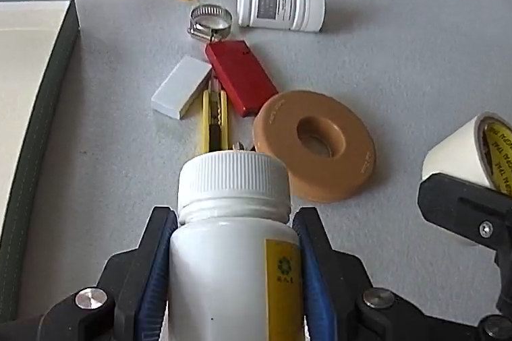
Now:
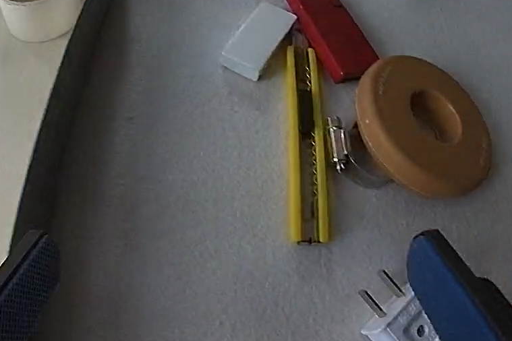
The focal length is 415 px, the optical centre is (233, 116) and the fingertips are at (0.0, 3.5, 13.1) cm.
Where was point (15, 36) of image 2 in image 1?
out of view
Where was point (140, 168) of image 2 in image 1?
[92, 188]
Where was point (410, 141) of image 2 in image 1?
[294, 158]
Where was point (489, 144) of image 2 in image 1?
[375, 156]
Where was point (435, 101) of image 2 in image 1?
[323, 124]
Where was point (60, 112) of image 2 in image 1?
[32, 150]
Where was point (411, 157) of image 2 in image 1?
[293, 170]
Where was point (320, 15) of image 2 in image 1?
[230, 63]
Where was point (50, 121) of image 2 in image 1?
[24, 157]
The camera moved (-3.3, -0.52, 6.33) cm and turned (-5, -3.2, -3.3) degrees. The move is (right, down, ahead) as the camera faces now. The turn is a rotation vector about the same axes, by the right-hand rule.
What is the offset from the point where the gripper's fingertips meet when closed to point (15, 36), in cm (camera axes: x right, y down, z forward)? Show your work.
In image 1: out of view, so can't triangulate
Depth by eye ≈ 21.4 cm
Right of the camera ≈ -12.7 cm
Down from the camera ≈ -4.7 cm
Offset = (right, down, depth) - fingertips = (-12.7, -4.7, 21.4) - (0.0, 3.5, 13.1) = (-12.7, -8.2, 8.3) cm
Between the fingers? no
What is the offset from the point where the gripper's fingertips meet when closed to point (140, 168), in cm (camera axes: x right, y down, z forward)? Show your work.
In image 1: (92, 188)
Lens distortion: too large to triangulate
Depth by eye ≈ 18.9 cm
Right of the camera = (x - centre x) * depth / focal length = (140 - 233) * 18.9 / 415 = -4.2 cm
Down from the camera = (y - centre y) * depth / focal length = (168 - 116) * 18.9 / 415 = 2.4 cm
Offset = (right, down, depth) - fingertips = (-4.2, 2.4, 18.9) - (0.0, 3.5, 13.1) = (-4.2, -1.1, 5.8) cm
Between the fingers? no
